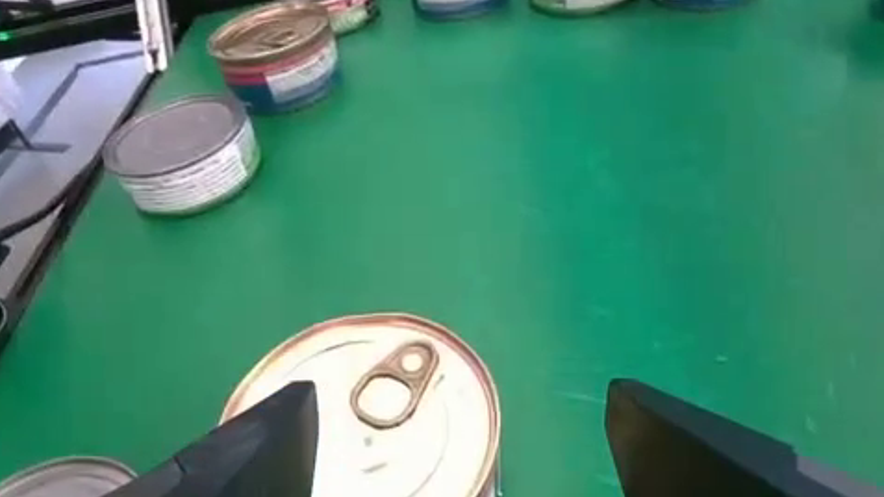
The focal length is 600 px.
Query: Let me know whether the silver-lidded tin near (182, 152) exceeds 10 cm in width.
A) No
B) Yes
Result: A
